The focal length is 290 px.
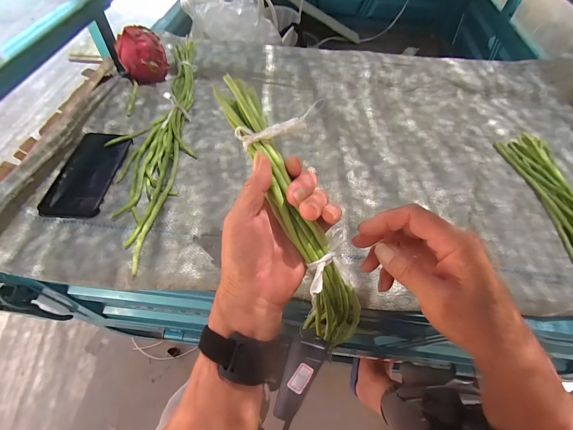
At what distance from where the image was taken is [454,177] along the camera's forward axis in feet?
1.58

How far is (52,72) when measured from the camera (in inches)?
78.00

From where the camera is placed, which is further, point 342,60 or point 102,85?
point 342,60

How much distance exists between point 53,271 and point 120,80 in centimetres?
43.0

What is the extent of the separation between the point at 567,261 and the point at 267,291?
438mm

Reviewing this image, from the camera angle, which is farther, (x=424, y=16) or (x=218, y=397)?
(x=424, y=16)

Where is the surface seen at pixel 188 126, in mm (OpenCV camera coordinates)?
(-188, -169, 544)

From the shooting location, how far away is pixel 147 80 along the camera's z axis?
0.60 meters

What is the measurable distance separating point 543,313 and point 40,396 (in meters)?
1.46

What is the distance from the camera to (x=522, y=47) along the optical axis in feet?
2.81

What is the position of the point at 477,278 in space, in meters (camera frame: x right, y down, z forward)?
(0.144, 0.048, 0.215)

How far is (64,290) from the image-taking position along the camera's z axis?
48.6cm

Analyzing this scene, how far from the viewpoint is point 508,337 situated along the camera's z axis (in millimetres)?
204

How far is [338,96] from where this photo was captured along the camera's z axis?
641 millimetres

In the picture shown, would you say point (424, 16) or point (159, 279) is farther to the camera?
point (424, 16)

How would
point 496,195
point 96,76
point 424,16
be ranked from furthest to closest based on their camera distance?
point 424,16
point 96,76
point 496,195

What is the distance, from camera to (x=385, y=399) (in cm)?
56.7

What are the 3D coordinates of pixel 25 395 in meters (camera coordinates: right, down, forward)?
(-0.919, 0.636, 1.003)

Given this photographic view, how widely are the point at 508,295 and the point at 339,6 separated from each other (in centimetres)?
163.5

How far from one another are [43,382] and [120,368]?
10.70 inches

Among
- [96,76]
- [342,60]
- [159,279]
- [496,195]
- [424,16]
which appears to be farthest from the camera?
[424,16]

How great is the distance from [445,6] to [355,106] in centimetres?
112.5

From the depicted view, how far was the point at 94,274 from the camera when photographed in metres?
0.36
